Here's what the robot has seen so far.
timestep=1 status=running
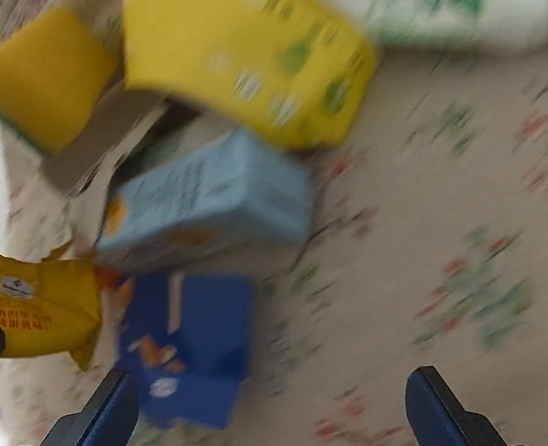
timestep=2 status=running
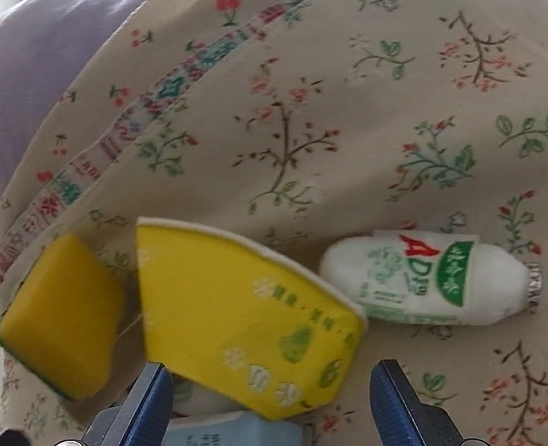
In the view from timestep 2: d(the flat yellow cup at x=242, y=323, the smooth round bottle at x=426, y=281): 9.0 centimeters
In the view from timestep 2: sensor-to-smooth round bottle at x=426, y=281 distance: 17.7 centimeters
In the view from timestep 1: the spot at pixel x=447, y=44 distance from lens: 14.1 centimeters
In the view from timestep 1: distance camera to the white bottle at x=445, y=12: 14.0 centimeters
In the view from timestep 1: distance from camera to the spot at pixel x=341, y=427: 14.8 centimeters
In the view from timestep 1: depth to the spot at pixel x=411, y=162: 16.1 centimeters
